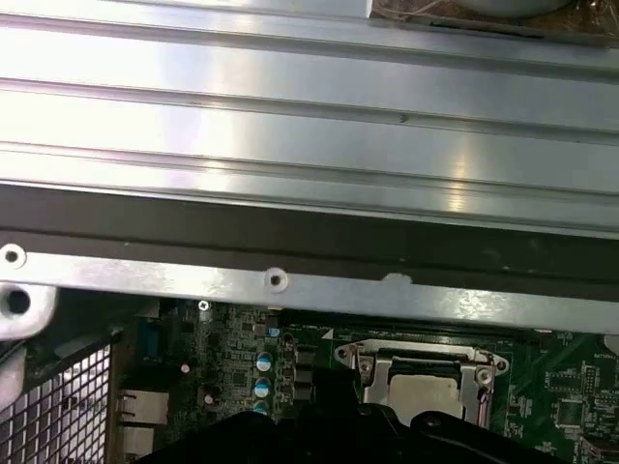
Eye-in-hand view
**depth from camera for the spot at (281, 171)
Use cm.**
24.9 cm.

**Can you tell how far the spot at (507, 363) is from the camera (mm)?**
224 mm.

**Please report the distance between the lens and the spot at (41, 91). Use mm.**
237 mm.

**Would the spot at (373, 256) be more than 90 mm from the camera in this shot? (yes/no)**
No.

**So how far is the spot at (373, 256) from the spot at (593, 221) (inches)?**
10.0 in.

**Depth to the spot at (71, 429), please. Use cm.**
15.6 cm.

